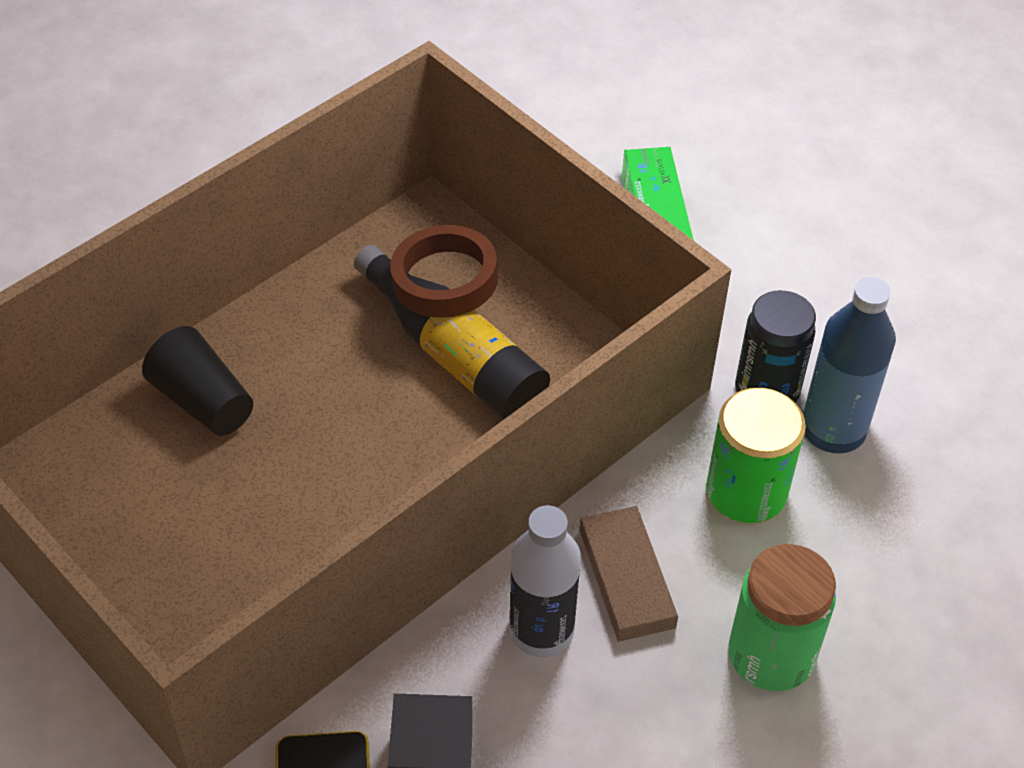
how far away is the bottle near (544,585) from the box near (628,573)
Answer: 0.5 ft
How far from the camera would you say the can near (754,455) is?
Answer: 4.6 ft
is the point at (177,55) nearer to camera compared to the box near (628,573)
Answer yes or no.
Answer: no
